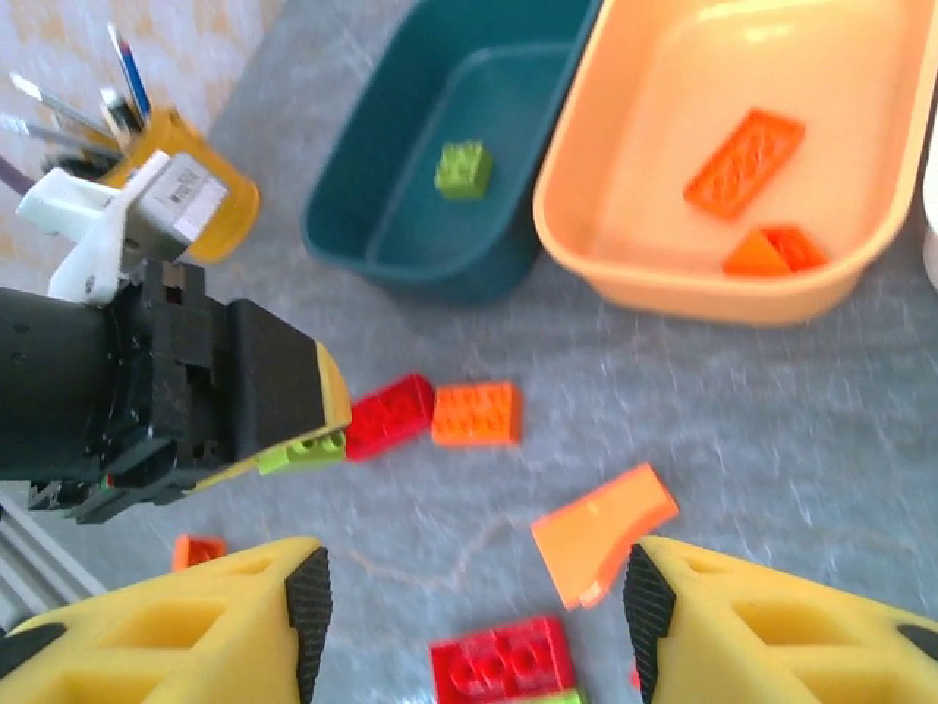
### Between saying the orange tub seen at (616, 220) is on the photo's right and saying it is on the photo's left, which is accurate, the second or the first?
the first

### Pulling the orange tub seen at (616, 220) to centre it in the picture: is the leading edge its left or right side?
left

